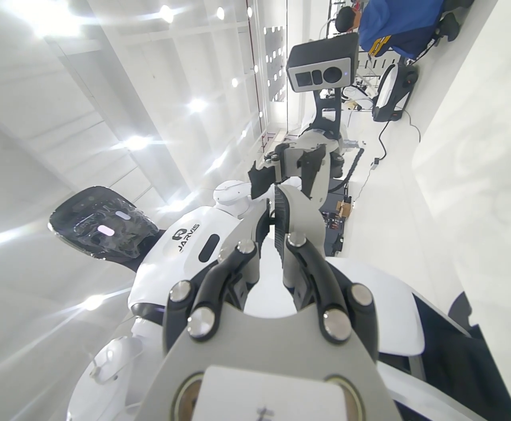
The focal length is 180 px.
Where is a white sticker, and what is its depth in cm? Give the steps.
Position in the image: (231, 395)
Endpoints: (199, 393), (343, 393)
Size in the image = 343 − 199 = 144 px
Real size ≈ 3.8 cm
Depth = focal length × real size / size in the image = 180 × 3.8 / 144 = 4.8 cm
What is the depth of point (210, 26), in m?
4.589
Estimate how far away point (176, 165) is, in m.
4.512
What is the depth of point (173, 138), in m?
4.267
